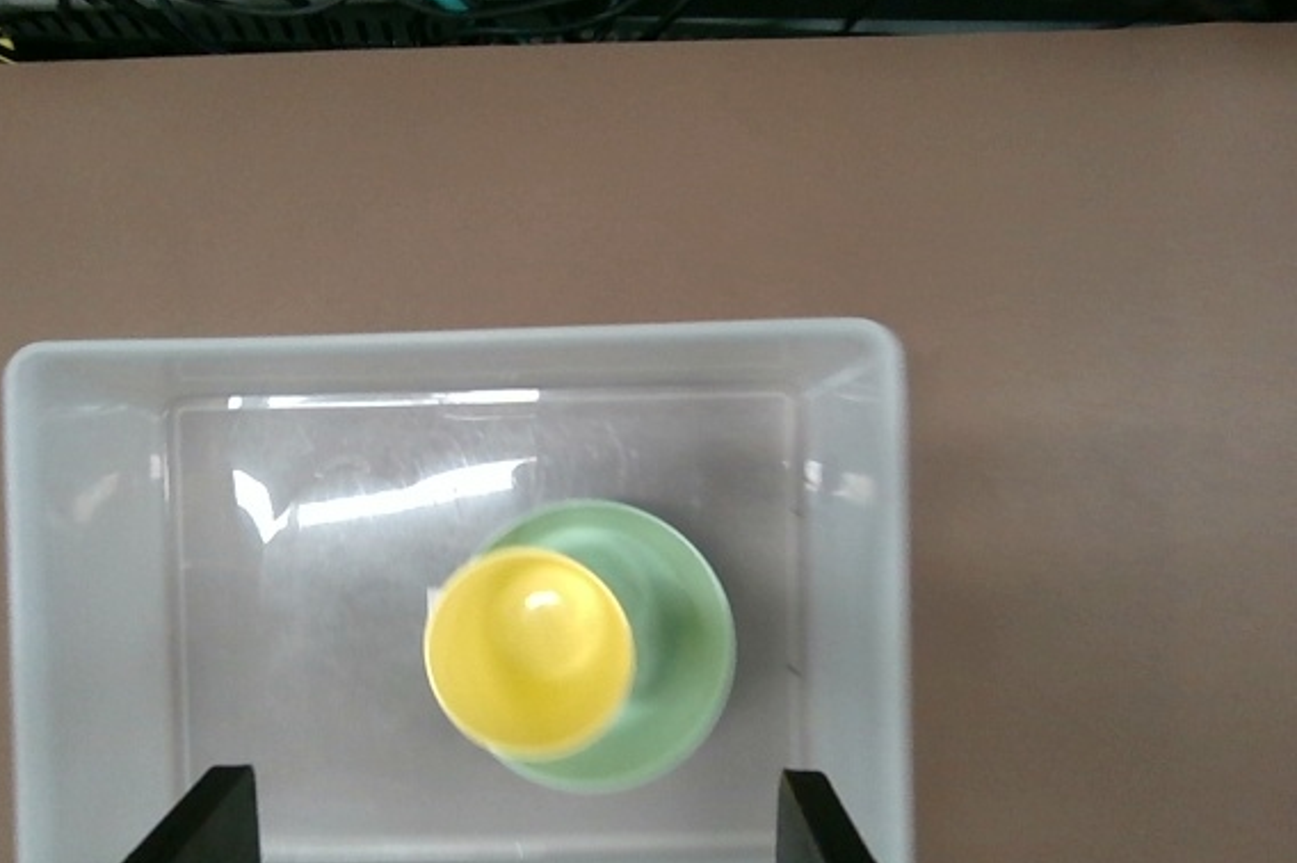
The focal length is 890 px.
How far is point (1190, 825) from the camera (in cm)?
40.8
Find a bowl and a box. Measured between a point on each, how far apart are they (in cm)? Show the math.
Bowl: at (686, 663), depth: about 37.3 cm
Box: at (87, 617), depth: about 35.5 cm
Difference in the image plane: about 24.5 cm
Depth difference = 37.3 - 35.5 = 1.8 cm
Total distance = sqrt(difference in the image plane^2 + depth difference^2) = sqrt(24.5^2 + 1.8^2) = 24.6 cm
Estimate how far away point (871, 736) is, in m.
0.338
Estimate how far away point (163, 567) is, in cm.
41.2
